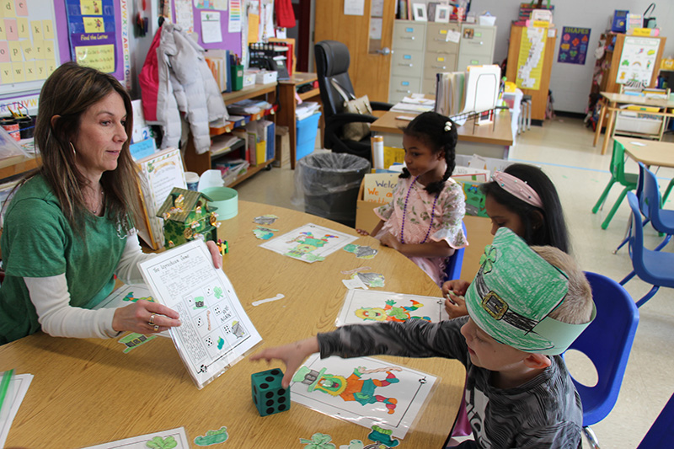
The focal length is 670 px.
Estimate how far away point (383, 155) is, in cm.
294.0
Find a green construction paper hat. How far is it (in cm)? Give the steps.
Location: (521, 298)
Opposite edges: (487, 246), (556, 354)
Span in pixels = √((556 - 487)² + (354 - 246)²) = 128 px
Actual span ≈ 21.8 cm
Depth = focal length · actual span / span in pixels = 670 · 21.8 / 128 = 114.1 cm
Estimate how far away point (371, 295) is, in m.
1.59
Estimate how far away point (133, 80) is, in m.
3.01
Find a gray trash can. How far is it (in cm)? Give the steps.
Location: (329, 185)
Opposite edges: (293, 201), (369, 167)
Span in pixels = √((369 - 293)² + (201 - 167)²) = 83 px
Actual span ≈ 38.3 cm
Depth = focal length · actual span / span in pixels = 670 · 38.3 / 83 = 309.2 cm
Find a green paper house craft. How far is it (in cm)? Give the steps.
Location: (187, 217)
Opposite edges: (160, 207), (216, 228)
Span in pixels = √((216 - 160)² + (228 - 207)²) = 60 px
Actual span ≈ 15.3 cm
Depth = focal length · actual span / span in pixels = 670 · 15.3 / 60 = 170.8 cm
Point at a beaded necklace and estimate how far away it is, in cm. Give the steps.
Location: (405, 213)
Opposite edges: (403, 243), (419, 175)
Span in pixels = √((419 - 403)² + (243 - 175)²) = 70 px
Actual span ≈ 21.2 cm
Depth = focal length · actual span / span in pixels = 670 · 21.2 / 70 = 202.9 cm
